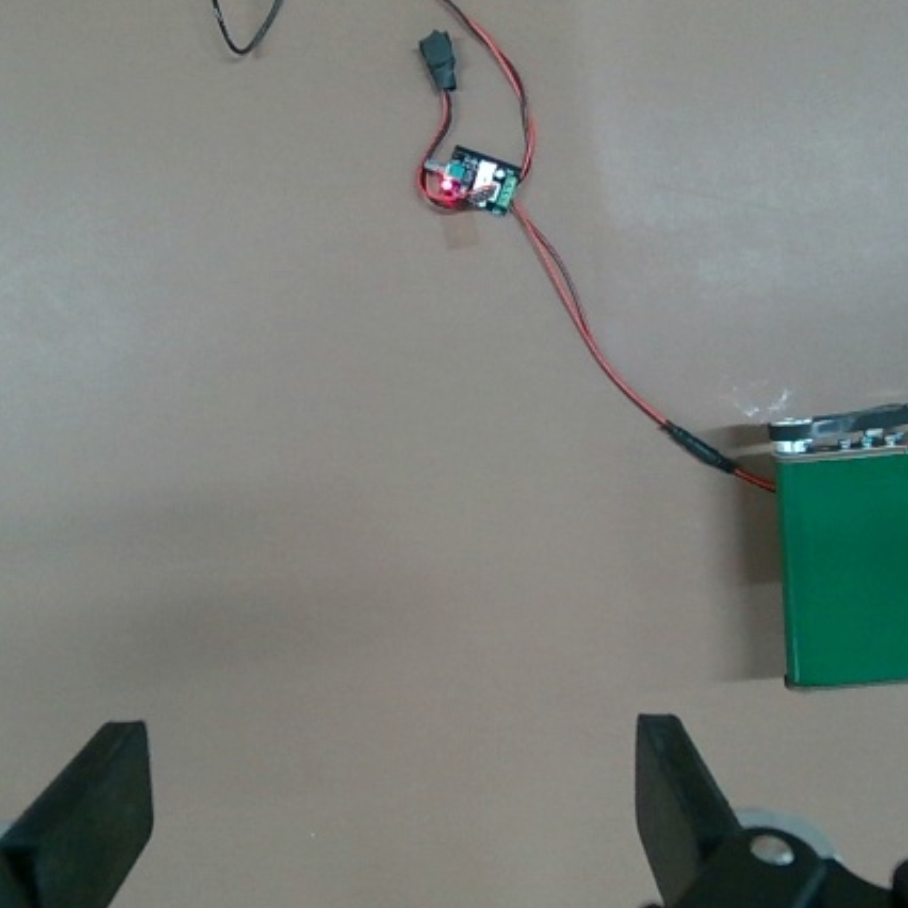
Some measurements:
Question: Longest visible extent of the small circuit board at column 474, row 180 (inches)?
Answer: 2.0 inches

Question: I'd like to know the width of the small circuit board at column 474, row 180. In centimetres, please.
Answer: 3.5 centimetres

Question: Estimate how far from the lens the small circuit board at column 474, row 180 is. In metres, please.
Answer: 0.567 metres

